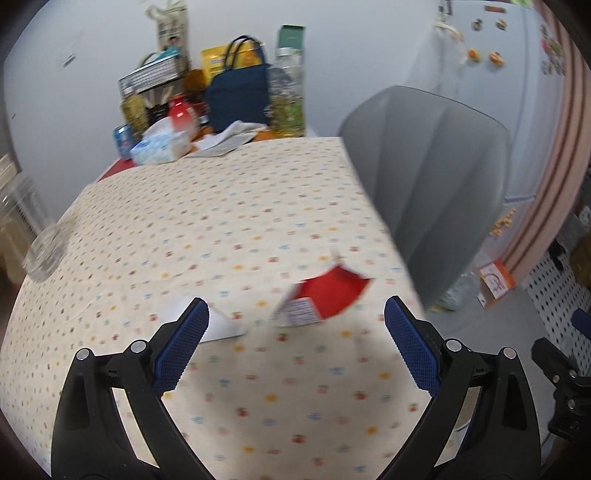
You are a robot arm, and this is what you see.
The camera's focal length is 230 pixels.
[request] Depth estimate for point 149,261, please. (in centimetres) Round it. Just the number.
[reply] 24
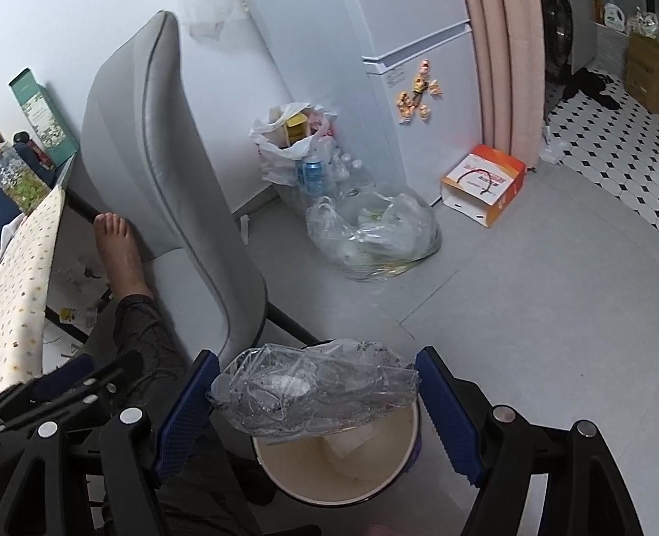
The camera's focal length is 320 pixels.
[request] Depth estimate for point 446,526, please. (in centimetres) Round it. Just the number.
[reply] 53
